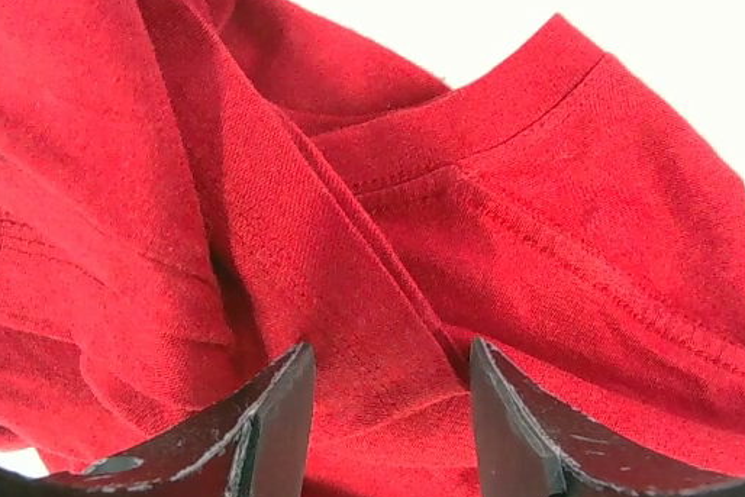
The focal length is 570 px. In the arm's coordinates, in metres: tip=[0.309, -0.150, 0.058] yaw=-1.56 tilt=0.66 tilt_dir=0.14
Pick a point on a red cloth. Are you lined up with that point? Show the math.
Red cloth: at (186, 177)
Going straight down, the gripper lands at: (389, 357)
Gap right in the image ≈ -0.043 m
Gap up in the image ≈ 0.047 m
Image right, in the arm's axes = (cos(yaw), sin(yaw)) = (cos(-1.56), sin(-1.56)) = (0.011, -1.000)
Image up, in the arm's axes = (-sin(yaw), cos(yaw)) = (1.000, 0.011)
Move = gap right × image right + gap up × image up = -0.043 × (0.011, -1.000) + 0.047 × (1.000, 0.011) = (0.047, 0.044) m
Goal = tip + move = (0.309, -0.150) + (0.047, 0.044) = (0.356, -0.106) m
Length of the move = √(0.047² + 0.044²) = 0.064 m
Lined up (within 0.02 m)? 0.064 ≥ 0.02, so no
